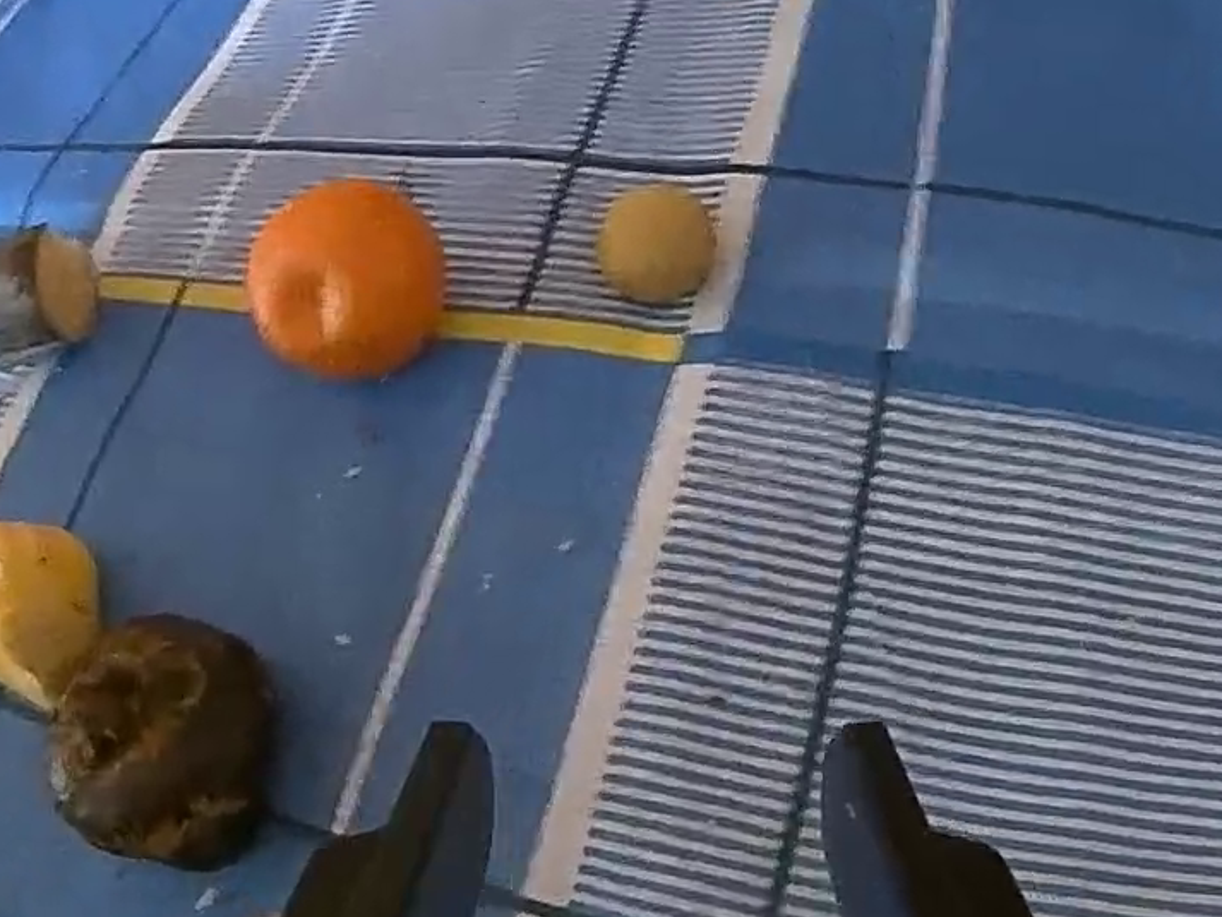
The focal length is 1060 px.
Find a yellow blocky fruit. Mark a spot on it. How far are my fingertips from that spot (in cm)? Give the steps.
Where the fingertips would meet: at (664, 759), depth ≈ 12.9 cm
Yellow blocky fruit: at (653, 242), depth ≈ 20.4 cm
Ahead = object depth - fingertip depth = 20.4 - 12.9 = 7.5 cm
Right of the fingertips ≈ -0.1 cm
Down from the fingertips ≈ -8.1 cm
Distance = sqrt(ahead^2 + right^2 + down^2) = sqrt(7.5^2 + (-0.1)^2 + (-8.1)^2) = 11.0 cm
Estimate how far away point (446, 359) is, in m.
0.219
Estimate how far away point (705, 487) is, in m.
0.193
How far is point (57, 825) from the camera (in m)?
0.183
